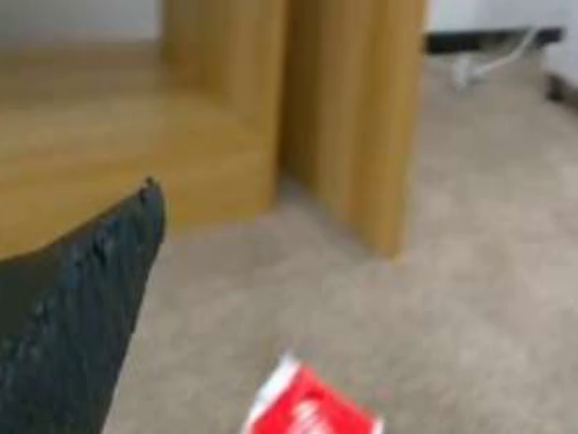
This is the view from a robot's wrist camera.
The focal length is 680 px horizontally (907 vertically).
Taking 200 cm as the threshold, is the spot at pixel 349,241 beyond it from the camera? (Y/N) N
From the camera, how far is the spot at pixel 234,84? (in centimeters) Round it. 95
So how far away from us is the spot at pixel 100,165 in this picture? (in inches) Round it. 32
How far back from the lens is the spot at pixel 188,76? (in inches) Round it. 41
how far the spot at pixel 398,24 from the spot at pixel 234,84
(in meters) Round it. 0.26
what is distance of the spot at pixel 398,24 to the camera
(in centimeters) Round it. 78
